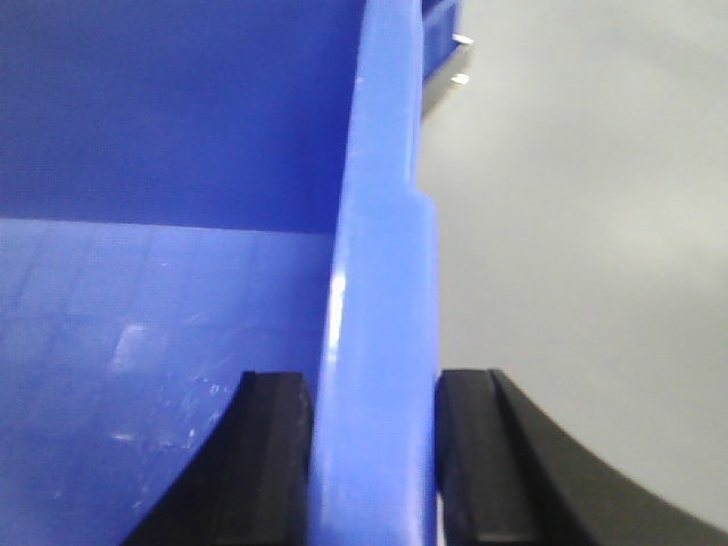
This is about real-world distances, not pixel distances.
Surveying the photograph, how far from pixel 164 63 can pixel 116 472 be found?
17.5 cm

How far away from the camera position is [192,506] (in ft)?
0.239

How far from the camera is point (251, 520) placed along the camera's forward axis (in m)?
0.073

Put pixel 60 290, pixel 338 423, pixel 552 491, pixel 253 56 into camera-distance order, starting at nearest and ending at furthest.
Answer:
pixel 552 491, pixel 338 423, pixel 253 56, pixel 60 290

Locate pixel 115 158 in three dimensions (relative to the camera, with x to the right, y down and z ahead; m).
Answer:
(-0.118, -0.047, 0.272)

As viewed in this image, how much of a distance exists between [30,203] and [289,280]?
142 mm

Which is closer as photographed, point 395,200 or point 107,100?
point 395,200

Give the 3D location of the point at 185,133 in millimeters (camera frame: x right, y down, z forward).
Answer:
(-78, -54, 252)

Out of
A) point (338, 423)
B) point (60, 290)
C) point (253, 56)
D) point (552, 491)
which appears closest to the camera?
point (552, 491)

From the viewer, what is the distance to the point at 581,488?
71 millimetres

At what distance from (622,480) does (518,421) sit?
0.018 metres

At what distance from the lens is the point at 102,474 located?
0.821 ft

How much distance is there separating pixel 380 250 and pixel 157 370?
0.686ft

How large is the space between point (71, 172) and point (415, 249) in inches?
9.10

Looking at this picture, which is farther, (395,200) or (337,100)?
(337,100)

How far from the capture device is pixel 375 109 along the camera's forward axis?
130mm

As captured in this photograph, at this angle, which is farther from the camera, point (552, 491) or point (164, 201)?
point (164, 201)

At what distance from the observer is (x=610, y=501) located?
6.9 cm

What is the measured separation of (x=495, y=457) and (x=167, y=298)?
250mm

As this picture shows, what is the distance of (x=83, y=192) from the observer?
0.954ft

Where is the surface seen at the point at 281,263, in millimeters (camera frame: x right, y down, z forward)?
(-47, 5, 332)

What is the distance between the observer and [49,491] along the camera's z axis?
25.8cm

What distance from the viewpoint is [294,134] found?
0.807ft
